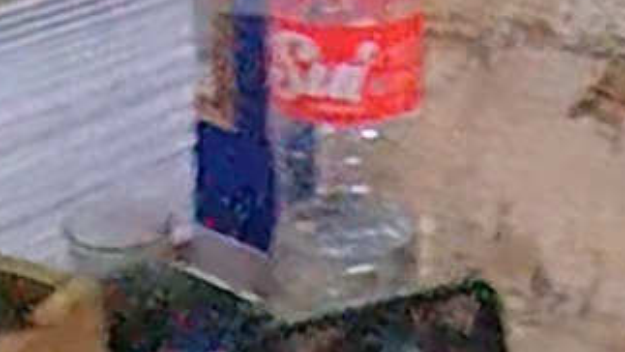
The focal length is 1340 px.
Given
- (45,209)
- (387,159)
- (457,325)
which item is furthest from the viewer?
(45,209)

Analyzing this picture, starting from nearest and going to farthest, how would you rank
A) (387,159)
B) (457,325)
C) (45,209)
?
(457,325) < (387,159) < (45,209)

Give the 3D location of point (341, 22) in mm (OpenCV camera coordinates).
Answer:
(15, -80, 704)

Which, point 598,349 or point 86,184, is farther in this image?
point 86,184

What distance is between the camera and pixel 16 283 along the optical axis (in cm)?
76.8

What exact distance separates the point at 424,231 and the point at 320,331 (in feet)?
0.388

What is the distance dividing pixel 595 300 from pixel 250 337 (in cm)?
20.3

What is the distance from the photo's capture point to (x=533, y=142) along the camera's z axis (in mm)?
787

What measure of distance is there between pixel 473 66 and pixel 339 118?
113 mm

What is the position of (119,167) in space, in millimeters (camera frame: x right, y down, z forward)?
(-136, -6, 932)

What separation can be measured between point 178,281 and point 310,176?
10.0cm

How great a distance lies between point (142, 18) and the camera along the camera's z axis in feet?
2.988

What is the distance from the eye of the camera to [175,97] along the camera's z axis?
3.078ft

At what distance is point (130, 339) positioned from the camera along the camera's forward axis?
767mm

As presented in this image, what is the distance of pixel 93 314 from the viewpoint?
77.2cm

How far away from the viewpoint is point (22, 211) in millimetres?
904

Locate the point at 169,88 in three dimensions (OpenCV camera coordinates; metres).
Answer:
(-0.100, -0.062, 0.934)

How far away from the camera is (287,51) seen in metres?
0.704

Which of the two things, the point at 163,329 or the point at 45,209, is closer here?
the point at 163,329

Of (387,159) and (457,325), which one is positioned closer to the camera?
(457,325)

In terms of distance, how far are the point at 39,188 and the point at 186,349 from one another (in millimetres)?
202

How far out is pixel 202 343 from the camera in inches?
30.19

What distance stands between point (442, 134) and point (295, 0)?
0.530 ft
